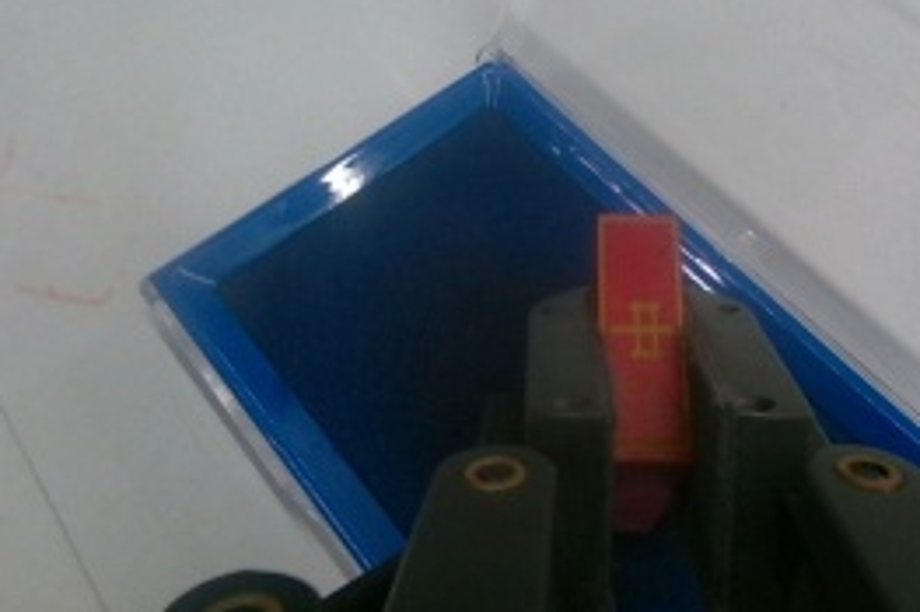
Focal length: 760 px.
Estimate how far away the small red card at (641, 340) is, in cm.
10.2
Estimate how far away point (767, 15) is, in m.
0.19
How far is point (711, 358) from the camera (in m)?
0.09
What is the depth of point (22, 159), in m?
0.17
